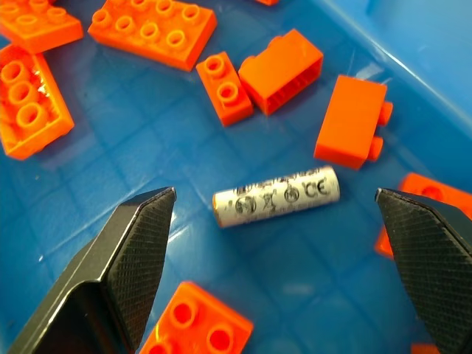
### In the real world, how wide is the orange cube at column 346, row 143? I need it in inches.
0.7

